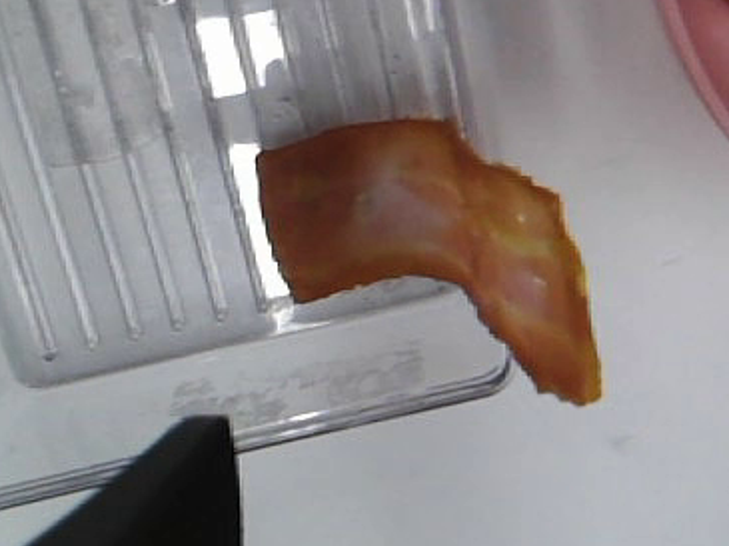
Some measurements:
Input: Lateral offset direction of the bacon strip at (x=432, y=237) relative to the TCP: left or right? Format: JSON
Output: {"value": "left"}
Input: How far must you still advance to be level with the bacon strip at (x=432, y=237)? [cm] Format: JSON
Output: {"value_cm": 12.8}
